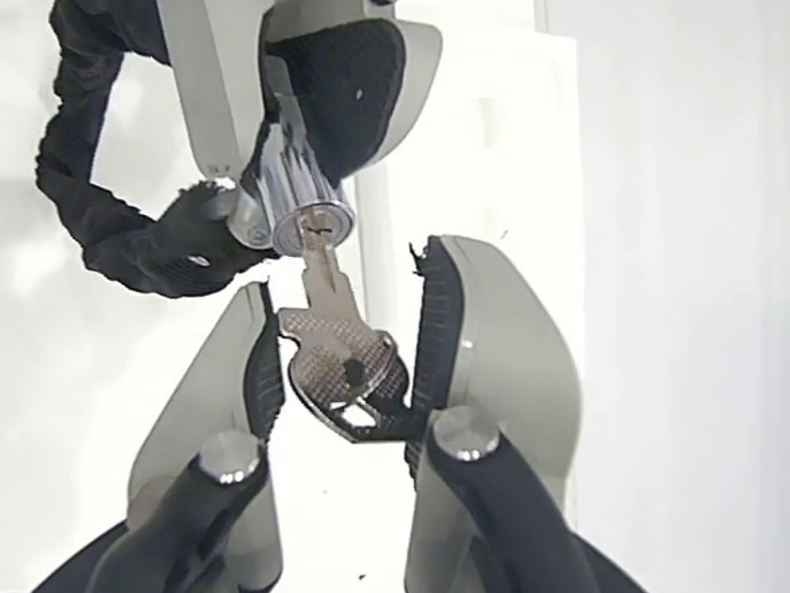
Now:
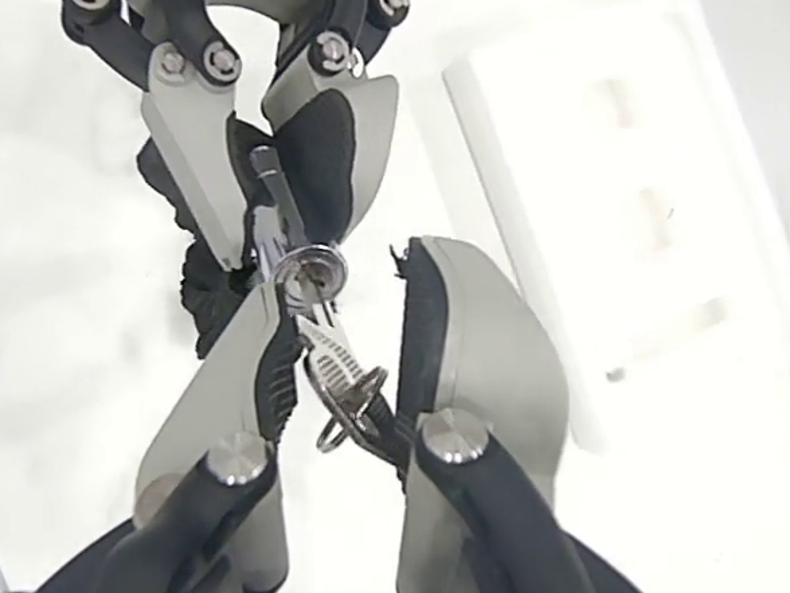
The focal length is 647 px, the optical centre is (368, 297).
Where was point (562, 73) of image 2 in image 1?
[459, 71]
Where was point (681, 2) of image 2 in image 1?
[563, 50]
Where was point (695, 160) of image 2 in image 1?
[544, 185]
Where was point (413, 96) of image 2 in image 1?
hidden
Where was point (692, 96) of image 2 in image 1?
[557, 127]
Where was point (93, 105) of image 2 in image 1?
out of view
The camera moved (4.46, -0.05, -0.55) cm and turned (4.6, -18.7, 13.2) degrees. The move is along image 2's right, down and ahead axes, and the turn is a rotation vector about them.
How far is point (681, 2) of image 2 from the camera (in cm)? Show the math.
Same point in image 1: (563, 50)
Lens distortion: too large to triangulate
Depth ≈ 47.5 cm
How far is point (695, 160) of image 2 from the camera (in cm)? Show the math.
Same point in image 1: (544, 185)
Lens distortion: too large to triangulate
Depth ≈ 48.3 cm
